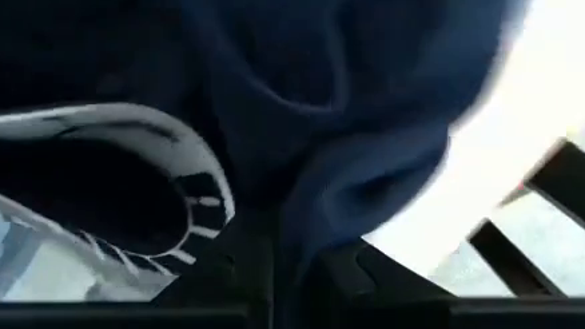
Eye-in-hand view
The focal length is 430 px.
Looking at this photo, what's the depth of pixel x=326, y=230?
Approximately 3.3 in
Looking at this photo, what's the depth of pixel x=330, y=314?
Approximately 2.6 in
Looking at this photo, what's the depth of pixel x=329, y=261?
Approximately 2.8 in
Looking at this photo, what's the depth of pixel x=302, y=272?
Approximately 3.1 in
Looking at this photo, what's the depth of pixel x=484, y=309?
Approximately 1.5 in
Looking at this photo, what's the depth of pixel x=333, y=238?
Approximately 3.1 in
